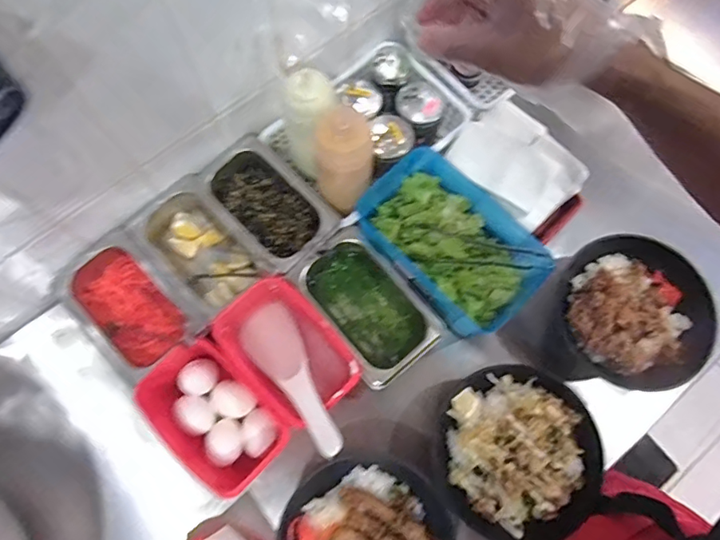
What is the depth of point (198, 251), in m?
0.61
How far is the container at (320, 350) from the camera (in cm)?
60.5
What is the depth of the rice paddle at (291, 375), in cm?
57.5
